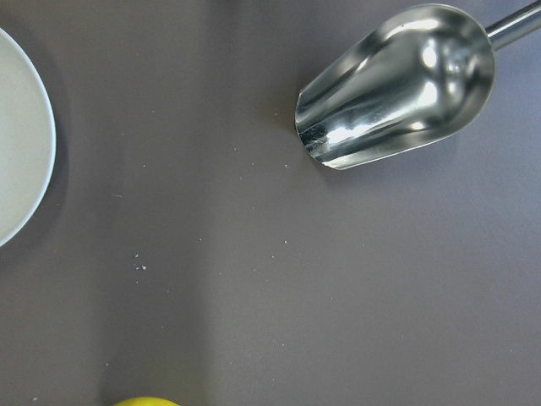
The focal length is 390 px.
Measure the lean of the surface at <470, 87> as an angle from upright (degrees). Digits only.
62
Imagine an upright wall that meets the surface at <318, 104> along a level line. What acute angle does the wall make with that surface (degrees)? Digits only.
72
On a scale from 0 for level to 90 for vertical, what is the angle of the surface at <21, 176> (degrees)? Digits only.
13
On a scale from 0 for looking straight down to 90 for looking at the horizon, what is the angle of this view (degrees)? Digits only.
4
